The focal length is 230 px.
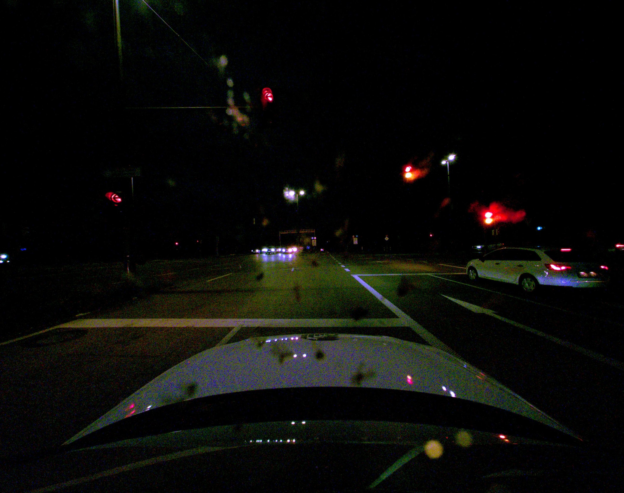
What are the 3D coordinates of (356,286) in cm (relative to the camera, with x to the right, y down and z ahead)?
(148, 152, 862)

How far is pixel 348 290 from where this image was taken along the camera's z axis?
26.1 feet

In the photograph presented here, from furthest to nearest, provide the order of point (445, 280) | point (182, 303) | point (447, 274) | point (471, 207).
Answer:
point (471, 207)
point (447, 274)
point (445, 280)
point (182, 303)

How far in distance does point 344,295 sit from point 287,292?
1.93 meters

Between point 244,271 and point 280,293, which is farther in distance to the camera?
point 244,271

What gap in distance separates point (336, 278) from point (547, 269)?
7.05 m

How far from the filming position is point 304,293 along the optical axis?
302 inches

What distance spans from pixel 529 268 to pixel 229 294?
9225 mm

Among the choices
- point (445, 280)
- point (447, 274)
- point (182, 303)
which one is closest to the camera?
point (182, 303)

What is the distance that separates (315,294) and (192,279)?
23.2 ft

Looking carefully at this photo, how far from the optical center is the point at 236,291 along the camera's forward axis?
7991 millimetres

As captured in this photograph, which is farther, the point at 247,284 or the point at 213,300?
the point at 247,284

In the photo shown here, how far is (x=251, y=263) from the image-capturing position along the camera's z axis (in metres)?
22.8

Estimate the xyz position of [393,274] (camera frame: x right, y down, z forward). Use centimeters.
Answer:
(397, 149, 1195)

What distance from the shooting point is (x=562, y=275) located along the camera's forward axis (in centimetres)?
628

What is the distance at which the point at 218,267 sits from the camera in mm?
18834

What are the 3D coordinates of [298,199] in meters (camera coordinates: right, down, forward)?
(-3.33, -8.28, 42.80)

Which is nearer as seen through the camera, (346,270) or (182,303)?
(182,303)

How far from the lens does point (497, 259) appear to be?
8257 millimetres

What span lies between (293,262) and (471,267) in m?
14.9

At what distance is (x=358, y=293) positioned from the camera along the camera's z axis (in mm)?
7372

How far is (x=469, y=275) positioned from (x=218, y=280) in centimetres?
1085

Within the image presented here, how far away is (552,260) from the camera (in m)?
6.49
